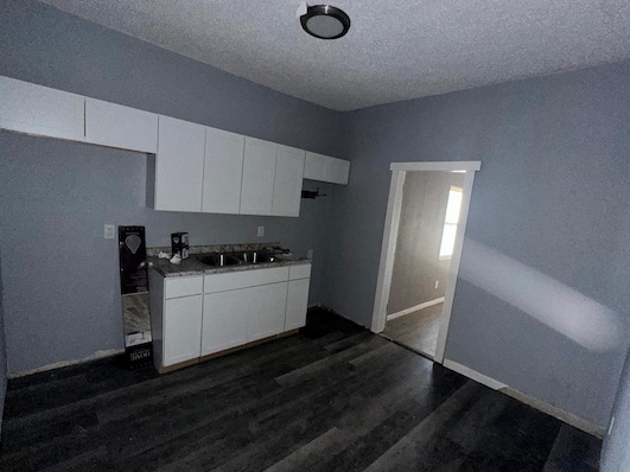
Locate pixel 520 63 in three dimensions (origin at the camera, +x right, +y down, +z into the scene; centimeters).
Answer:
(158, -132, 224)

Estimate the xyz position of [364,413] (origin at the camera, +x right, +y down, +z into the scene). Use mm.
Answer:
(392, 1381, 2234)

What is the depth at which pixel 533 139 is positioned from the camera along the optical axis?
2.44m

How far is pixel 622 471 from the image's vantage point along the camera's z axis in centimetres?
112

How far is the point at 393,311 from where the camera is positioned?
4192mm

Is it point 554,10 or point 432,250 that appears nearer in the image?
point 554,10

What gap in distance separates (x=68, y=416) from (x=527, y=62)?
13.6ft

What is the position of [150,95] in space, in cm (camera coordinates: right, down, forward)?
(-142, -121, 262)

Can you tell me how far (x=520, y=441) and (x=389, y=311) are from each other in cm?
214

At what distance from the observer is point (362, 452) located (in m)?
1.87

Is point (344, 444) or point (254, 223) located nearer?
point (344, 444)

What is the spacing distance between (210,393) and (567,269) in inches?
118

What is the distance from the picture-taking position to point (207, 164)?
2689 mm

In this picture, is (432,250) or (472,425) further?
(432,250)

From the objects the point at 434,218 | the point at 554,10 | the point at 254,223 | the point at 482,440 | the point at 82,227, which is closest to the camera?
the point at 554,10

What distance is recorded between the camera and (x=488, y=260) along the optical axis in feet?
8.82

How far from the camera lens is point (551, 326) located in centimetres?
234

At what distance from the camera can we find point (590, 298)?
2.17m

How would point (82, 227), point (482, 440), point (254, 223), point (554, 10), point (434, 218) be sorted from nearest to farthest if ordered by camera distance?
1. point (554, 10)
2. point (482, 440)
3. point (82, 227)
4. point (254, 223)
5. point (434, 218)

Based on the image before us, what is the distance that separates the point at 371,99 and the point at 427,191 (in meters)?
1.60

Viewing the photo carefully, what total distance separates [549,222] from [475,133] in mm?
1042

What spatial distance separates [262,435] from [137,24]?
3.12 meters

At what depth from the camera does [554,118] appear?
233 cm
